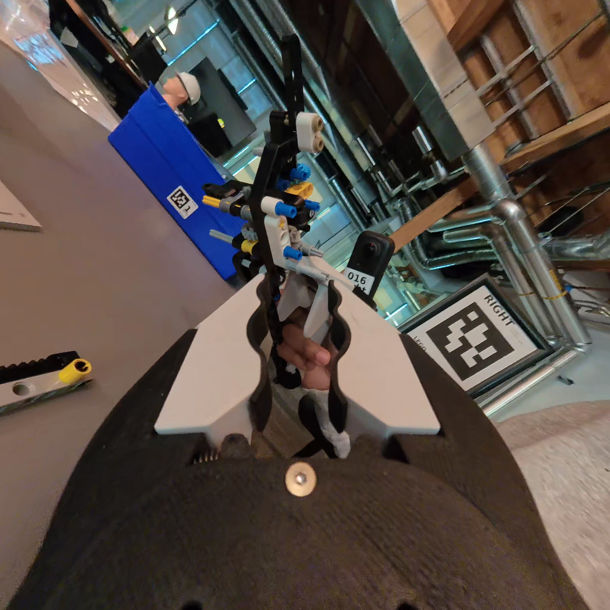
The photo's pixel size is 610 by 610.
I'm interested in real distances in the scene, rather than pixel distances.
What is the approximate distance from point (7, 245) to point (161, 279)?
11.9 centimetres

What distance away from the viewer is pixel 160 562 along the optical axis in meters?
0.040

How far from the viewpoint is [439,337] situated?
68.8 cm

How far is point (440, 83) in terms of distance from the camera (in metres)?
2.135

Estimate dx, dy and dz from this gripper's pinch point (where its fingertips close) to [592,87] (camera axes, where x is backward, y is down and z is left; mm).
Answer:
(-1838, -1680, -2233)

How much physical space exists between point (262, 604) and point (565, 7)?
3420 mm

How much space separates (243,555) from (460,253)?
4000 millimetres

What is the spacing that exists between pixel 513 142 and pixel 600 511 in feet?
12.204

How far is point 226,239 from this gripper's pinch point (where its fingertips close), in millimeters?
70

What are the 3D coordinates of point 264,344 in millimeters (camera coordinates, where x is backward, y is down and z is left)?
(-398, 61, 63)

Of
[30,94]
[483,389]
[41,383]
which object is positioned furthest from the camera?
[483,389]

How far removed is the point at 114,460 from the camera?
0.056 metres

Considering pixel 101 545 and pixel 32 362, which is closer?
pixel 101 545

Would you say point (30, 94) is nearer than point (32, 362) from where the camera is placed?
No

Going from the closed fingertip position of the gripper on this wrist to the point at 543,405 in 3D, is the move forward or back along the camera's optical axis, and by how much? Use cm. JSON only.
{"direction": "forward", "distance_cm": 215.5}

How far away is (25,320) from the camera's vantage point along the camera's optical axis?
117 mm

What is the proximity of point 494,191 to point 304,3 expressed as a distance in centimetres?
397.9

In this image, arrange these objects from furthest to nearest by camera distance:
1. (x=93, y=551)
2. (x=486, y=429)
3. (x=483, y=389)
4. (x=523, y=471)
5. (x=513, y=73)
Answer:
(x=513, y=73) → (x=483, y=389) → (x=523, y=471) → (x=486, y=429) → (x=93, y=551)

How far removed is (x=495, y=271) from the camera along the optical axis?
3171mm

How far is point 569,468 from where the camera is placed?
213mm

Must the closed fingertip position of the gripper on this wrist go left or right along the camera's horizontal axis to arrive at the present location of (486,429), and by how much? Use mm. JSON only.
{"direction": "right", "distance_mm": 45}

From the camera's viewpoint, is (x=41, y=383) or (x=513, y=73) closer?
(x=41, y=383)

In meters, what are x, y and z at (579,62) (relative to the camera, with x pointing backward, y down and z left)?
(-1.969, -1.868, -2.108)

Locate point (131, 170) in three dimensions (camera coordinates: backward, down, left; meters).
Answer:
(-0.384, -0.201, 0.260)

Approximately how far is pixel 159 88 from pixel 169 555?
22.896 ft

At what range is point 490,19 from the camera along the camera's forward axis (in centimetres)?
226.5

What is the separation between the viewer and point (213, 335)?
0.092 meters
